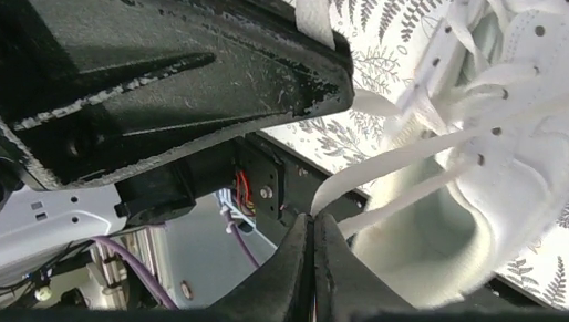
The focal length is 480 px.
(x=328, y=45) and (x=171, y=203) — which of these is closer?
(x=328, y=45)

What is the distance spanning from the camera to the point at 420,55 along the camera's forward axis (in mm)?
315

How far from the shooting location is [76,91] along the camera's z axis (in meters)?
0.115

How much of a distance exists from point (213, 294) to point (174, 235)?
0.132m

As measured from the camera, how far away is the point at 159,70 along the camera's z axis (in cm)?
11.2

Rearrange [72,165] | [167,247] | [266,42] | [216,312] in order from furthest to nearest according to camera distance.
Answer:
[167,247], [72,165], [266,42], [216,312]

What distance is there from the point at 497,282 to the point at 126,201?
12.92 inches

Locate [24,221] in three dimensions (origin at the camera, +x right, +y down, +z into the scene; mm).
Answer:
(-217, 51, 416)

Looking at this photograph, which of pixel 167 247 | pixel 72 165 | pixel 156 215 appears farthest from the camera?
pixel 167 247

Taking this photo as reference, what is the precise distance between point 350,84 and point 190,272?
0.773 metres

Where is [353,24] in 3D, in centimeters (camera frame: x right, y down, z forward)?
(5.2, -10.1, 35.4)

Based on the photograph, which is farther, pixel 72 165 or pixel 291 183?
pixel 291 183

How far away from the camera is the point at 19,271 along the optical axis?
1.442 feet

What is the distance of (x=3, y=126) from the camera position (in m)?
0.112

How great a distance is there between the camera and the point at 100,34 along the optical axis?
0.360 ft

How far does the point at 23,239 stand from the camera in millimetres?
414

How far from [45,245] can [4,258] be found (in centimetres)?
3.1

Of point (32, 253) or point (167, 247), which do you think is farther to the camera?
point (167, 247)

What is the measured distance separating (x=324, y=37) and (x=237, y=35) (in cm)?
2.2

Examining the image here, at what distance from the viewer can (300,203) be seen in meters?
0.487

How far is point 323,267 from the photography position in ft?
0.320

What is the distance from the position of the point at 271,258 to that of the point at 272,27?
53 millimetres

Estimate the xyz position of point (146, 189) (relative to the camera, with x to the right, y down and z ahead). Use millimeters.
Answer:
(-131, 28, 470)
